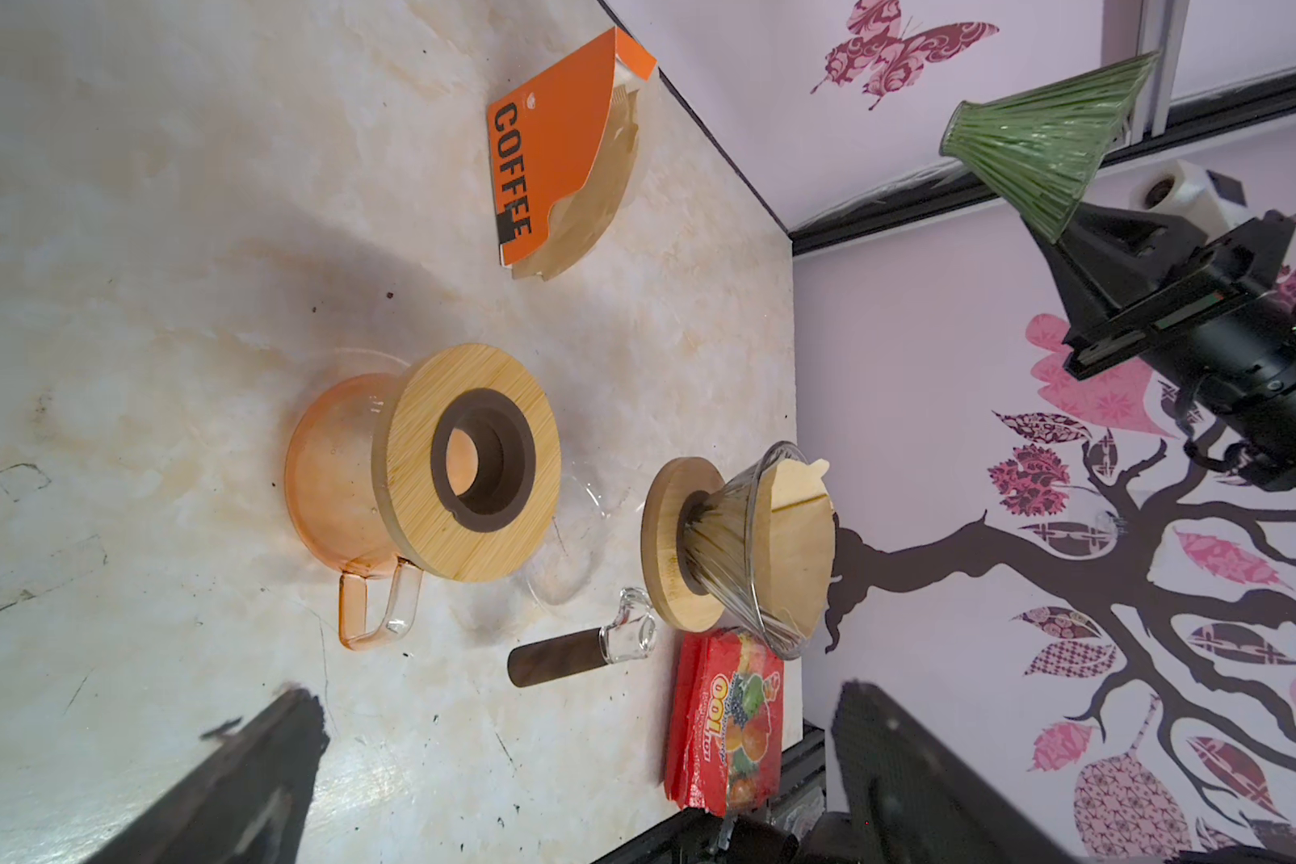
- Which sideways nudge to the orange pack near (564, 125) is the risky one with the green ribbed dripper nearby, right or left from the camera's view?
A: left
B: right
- B
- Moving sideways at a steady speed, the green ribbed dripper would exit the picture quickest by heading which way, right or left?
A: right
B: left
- A
